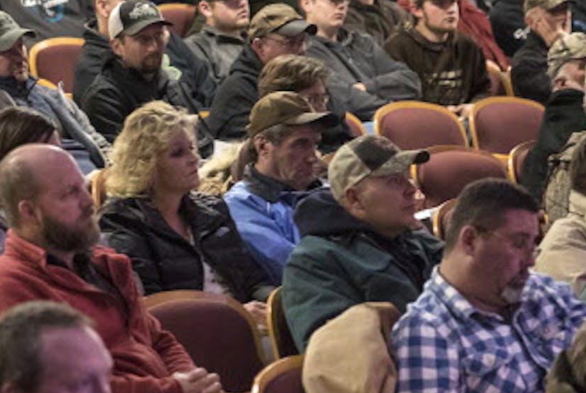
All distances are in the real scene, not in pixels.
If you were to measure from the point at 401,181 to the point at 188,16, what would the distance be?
21.2ft

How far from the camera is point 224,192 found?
839 centimetres

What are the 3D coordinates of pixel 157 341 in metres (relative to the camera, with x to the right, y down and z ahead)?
(-0.28, 0.30, 6.25)

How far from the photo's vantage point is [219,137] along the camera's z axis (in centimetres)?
1038

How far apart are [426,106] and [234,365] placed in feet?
13.1

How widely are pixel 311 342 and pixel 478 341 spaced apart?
1.12 feet

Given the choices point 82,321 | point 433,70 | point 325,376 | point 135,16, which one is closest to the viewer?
point 82,321

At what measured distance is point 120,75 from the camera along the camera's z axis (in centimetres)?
1009

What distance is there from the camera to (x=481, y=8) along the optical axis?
50.0 feet

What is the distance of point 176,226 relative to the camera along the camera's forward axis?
24.3 feet

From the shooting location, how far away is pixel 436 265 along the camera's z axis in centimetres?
625

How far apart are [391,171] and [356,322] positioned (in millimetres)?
1040

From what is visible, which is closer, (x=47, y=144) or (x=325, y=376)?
(x=325, y=376)

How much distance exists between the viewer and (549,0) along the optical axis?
41.4ft

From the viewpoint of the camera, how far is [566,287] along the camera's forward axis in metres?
6.23

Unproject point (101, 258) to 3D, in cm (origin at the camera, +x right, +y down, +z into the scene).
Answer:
(-39, 13, 613)

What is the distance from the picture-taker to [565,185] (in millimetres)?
8246

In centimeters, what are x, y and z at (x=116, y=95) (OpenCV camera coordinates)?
(-58, -33, 1001)

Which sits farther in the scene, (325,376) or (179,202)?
(179,202)

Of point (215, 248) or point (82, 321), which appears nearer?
point (82, 321)

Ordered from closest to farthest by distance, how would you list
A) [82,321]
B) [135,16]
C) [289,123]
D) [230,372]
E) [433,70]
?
[82,321]
[230,372]
[289,123]
[135,16]
[433,70]

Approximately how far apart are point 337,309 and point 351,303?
0.09 m

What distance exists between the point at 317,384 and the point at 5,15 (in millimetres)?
4367
